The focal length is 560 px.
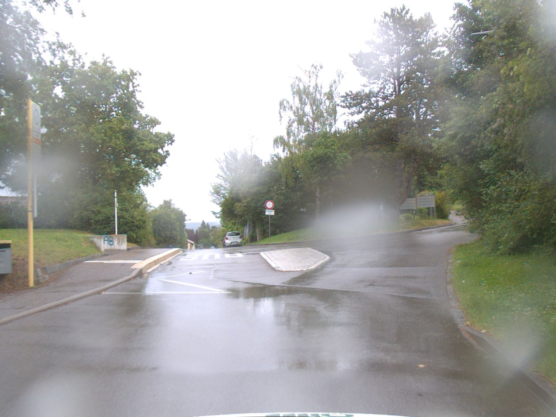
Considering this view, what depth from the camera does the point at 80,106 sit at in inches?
1136

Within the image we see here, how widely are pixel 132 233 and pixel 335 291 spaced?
18.9 m

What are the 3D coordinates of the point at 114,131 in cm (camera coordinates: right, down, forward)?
(-800, -358, 2744)

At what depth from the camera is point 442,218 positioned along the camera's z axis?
38698 millimetres

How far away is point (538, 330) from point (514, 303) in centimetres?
147

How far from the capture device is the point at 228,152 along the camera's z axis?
2535 inches

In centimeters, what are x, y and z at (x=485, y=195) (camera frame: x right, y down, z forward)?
(563, -34, 1522)

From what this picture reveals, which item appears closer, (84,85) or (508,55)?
(508,55)

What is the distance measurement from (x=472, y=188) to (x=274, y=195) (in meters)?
22.3

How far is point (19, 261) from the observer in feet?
39.5

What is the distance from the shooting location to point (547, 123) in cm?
890

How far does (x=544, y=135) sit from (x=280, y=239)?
22413 mm

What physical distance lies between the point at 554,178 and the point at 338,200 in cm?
3153

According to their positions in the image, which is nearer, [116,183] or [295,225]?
[116,183]

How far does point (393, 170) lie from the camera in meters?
38.9

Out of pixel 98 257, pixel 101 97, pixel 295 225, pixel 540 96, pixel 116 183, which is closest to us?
pixel 540 96

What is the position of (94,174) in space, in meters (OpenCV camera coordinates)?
(-9.64, -1.70, 29.48)

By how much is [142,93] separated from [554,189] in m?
24.4

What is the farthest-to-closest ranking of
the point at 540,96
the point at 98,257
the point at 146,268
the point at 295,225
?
the point at 295,225 → the point at 98,257 → the point at 146,268 → the point at 540,96

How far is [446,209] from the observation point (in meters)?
42.6

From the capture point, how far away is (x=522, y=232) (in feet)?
38.7

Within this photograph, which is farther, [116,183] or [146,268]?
[116,183]

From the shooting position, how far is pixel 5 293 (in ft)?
34.6
